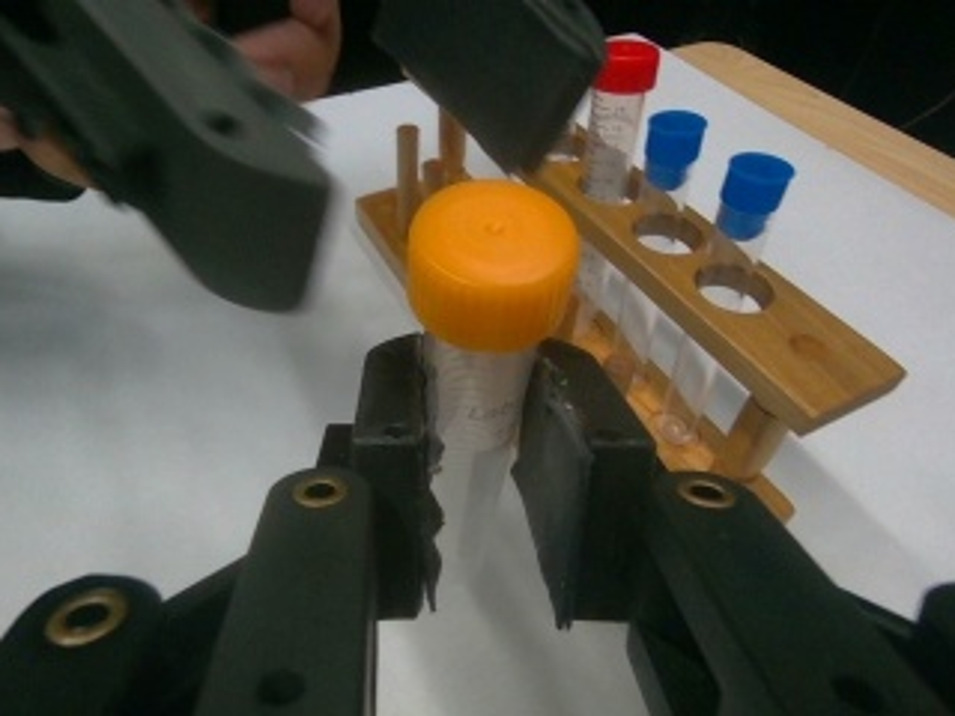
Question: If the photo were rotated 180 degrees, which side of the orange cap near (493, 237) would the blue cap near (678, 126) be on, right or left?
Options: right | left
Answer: left

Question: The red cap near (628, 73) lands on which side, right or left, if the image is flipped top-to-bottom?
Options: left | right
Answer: right

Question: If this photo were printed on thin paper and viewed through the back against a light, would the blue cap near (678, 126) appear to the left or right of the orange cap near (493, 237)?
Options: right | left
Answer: left

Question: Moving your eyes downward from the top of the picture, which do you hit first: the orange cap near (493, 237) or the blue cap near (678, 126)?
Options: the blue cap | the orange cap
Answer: the blue cap

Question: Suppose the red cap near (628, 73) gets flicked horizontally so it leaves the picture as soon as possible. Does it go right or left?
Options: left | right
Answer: right

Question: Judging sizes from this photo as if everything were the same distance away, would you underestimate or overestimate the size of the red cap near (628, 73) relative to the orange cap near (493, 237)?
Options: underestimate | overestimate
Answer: underestimate

